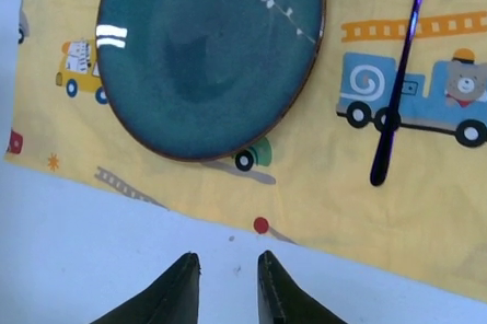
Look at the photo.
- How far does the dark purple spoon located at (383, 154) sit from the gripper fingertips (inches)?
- Around 7.7 inches to the dark purple spoon located at (383, 154).
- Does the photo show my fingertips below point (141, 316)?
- No.
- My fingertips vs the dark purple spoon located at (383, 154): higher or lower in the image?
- In the image, the fingertips appear lower than the dark purple spoon located at (383, 154).
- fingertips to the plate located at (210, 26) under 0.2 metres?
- No
